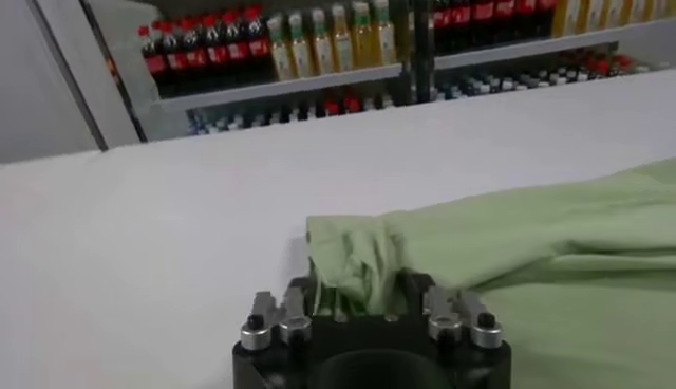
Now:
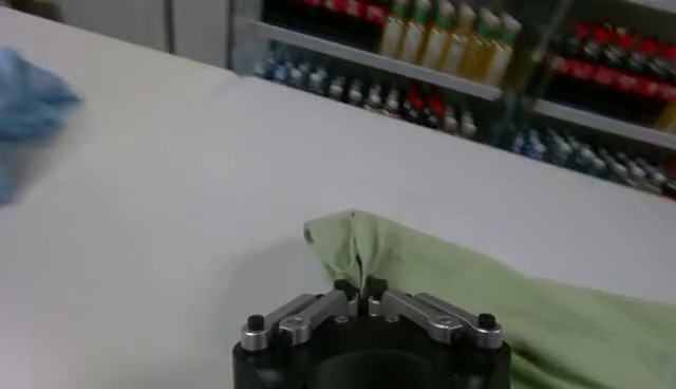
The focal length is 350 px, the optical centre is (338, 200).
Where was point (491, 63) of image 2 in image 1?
[380, 45]
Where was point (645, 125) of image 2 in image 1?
[543, 38]
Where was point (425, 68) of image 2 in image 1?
[325, 75]
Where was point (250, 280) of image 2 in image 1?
[73, 333]
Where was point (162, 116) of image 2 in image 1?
[15, 218]
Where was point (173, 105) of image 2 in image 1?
[30, 203]
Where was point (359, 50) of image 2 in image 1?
[258, 85]
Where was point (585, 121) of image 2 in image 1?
[489, 57]
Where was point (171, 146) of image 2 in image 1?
[19, 241]
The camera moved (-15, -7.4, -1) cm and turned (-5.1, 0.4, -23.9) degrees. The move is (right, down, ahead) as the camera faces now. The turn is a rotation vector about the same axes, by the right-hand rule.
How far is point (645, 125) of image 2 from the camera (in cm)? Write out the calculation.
Same point in image 1: (543, 38)
Lens distortion: small
Corrected for the turn = (543, 38) rotated by (5.1, -0.4, 23.9) degrees = (603, 102)
Disparity in x = 603 - 645 = -42 px
Pixels from centre = 603 - 338 = 265 px
Depth = (focal length × move right - pixels from centre × move ahead) / disparity = (350 × (-15) - 265 × (-1)) / (-42) = (-5250 - (-265)) / (-42) = -4985 / (-42) = 118.7 cm
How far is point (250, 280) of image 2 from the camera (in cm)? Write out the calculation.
Same point in image 1: (73, 333)
Lens distortion: small
Corrected for the turn = (73, 333) rotated by (5.1, -0.4, 23.9) degrees = (49, 183)
Disparity in x = 49 - 250 = -201 px
Pixels from centre = 49 - 338 = -289 px
Depth = (focal length × move right - pixels from centre × move ahead) / disparity = (350 × (-15) - (-289) × (-1)) / (-201) = (-5250 - 289) / (-201) = -5539 / (-201) = 27.6 cm
